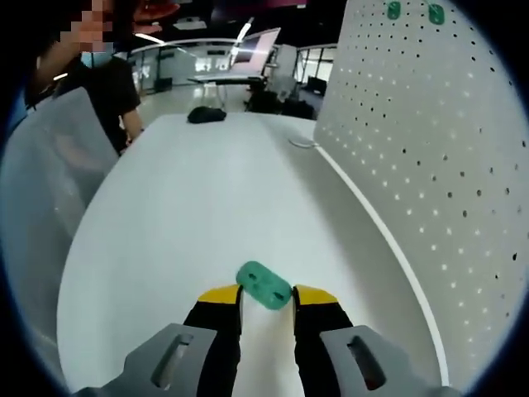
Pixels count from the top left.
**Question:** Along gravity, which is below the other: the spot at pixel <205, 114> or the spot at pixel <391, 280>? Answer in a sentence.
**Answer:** It's the spot at pixel <391, 280>.

